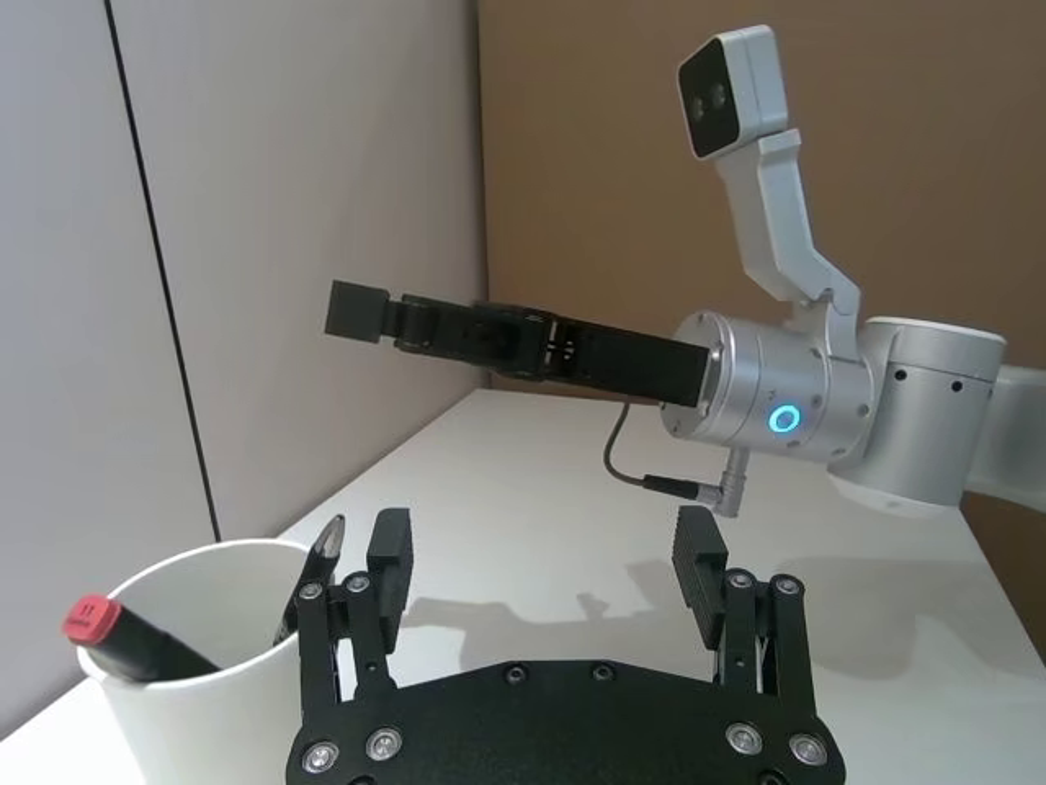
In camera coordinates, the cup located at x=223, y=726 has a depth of 216 millimetres.
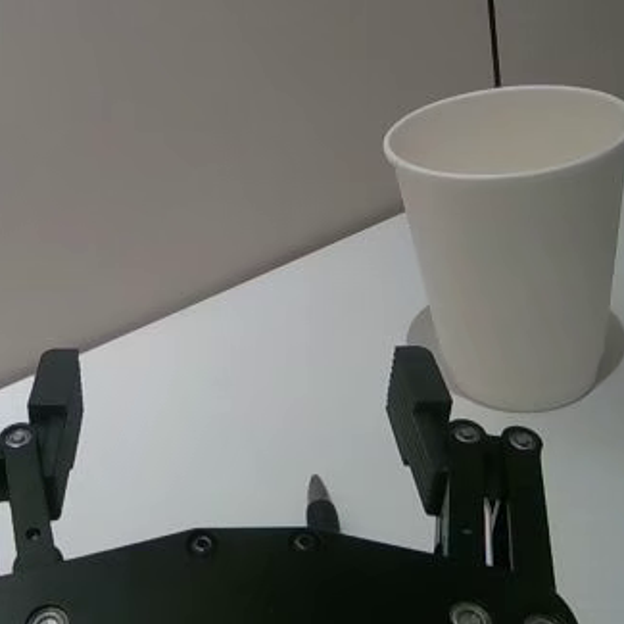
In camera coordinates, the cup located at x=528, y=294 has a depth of 272 millimetres.
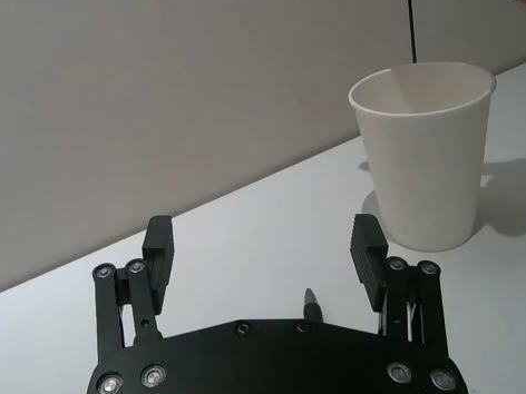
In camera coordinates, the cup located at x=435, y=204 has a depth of 280 millimetres.
